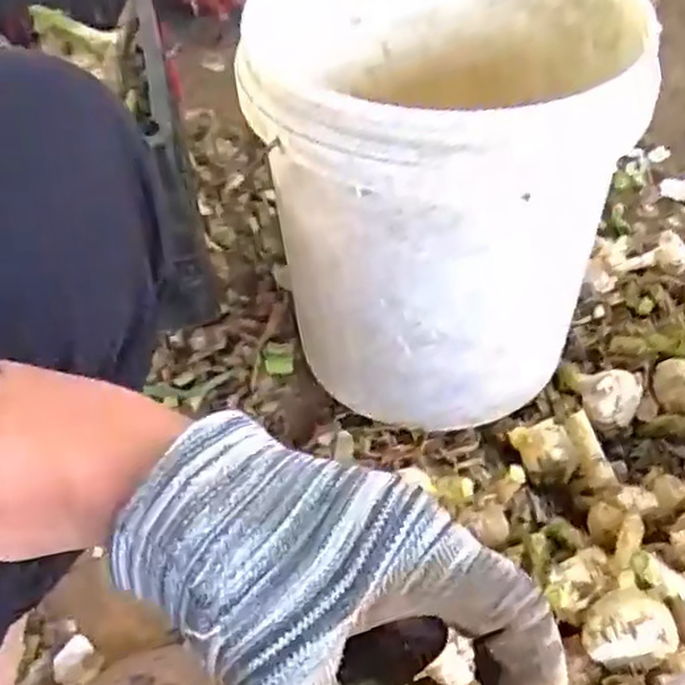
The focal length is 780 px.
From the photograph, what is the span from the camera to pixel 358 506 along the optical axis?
0.228 m

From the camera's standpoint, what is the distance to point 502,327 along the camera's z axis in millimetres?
594

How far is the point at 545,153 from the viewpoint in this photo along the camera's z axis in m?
0.476

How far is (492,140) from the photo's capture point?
457 millimetres

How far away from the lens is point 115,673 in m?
0.565

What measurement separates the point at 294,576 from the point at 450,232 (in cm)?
34.4

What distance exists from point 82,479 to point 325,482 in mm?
73

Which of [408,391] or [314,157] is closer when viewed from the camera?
[314,157]

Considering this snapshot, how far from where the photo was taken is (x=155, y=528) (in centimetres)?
22.6

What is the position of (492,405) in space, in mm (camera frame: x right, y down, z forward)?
(132, 55, 674)

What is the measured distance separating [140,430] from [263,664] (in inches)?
3.14

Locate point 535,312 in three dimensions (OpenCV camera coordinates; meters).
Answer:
(0.151, -0.024, 0.601)

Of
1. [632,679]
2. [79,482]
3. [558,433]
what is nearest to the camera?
[79,482]

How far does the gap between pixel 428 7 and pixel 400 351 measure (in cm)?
31.0

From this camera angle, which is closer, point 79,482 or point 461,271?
point 79,482

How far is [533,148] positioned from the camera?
46.7 cm

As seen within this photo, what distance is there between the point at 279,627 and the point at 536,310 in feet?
1.441

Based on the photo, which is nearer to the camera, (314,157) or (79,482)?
(79,482)

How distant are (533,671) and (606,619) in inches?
11.63

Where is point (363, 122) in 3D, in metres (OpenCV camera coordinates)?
(0.013, -0.132, 0.467)

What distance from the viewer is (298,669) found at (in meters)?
0.208

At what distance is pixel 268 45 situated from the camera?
0.630 m

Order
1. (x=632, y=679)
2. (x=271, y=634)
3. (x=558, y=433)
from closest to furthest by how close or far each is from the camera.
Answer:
1. (x=271, y=634)
2. (x=632, y=679)
3. (x=558, y=433)
